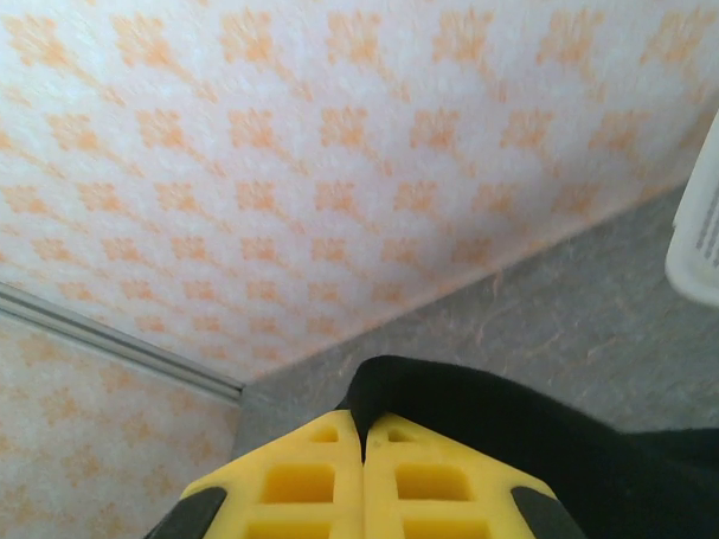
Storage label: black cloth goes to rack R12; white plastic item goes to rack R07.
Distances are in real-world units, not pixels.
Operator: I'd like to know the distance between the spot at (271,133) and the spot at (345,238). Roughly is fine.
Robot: 173 millimeters
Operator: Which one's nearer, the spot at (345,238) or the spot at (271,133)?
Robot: The spot at (271,133)
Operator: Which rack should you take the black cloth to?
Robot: The black cloth should go to rack R12.
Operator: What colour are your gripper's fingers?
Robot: Yellow
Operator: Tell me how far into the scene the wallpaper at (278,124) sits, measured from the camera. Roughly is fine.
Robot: 470 millimeters
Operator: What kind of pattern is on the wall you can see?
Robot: Repeating floral motifs
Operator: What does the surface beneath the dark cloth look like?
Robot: Grey and marbled
